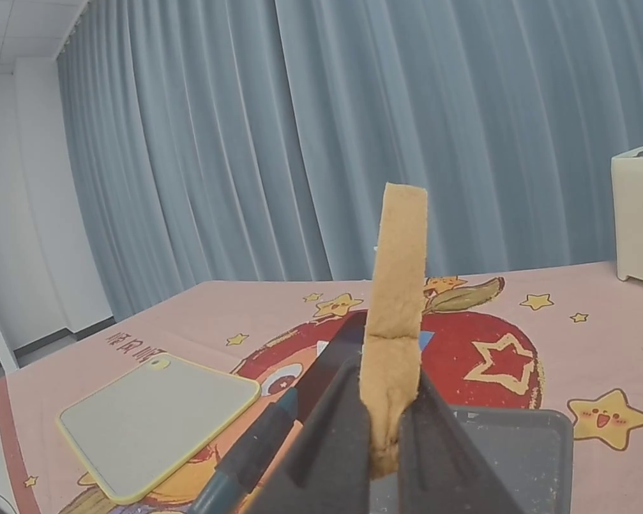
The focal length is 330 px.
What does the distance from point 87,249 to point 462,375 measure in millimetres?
3777

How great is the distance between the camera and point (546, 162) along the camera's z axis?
0.74m

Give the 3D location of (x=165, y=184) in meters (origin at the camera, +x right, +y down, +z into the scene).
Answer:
(-0.915, -0.389, 1.854)

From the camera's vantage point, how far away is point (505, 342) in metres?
0.31

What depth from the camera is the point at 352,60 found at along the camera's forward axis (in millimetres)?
967

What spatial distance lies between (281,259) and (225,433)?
3.736 ft

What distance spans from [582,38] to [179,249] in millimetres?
2142

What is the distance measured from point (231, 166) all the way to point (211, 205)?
10.81 inches

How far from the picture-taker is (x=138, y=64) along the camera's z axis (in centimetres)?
172.5

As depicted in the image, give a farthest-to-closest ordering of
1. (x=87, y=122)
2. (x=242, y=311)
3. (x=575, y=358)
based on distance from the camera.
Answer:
(x=87, y=122) → (x=242, y=311) → (x=575, y=358)

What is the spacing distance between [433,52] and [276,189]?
31.40 inches

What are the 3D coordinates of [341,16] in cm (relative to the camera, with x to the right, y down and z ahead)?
(4.0, -79.4, 92.5)

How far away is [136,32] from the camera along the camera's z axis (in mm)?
1672

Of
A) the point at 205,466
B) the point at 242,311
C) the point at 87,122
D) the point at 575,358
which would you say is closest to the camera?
the point at 575,358

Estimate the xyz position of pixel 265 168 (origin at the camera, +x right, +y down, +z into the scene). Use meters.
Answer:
(-0.233, -0.355, 1.327)

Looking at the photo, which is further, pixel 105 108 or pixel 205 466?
pixel 105 108

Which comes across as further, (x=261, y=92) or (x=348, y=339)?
(x=261, y=92)

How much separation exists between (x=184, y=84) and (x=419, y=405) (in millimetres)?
1816

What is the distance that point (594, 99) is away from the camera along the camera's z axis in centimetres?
61.1

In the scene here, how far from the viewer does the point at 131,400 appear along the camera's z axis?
16.04 inches

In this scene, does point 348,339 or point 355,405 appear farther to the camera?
point 348,339

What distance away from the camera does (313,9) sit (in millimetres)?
991

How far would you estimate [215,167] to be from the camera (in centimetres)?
155.2
